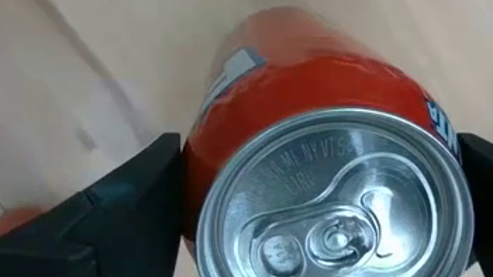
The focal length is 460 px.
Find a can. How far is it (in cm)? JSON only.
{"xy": [328, 201], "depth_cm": 8.7}
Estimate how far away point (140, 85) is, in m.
0.227
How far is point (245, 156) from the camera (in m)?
0.084
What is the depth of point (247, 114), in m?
0.090
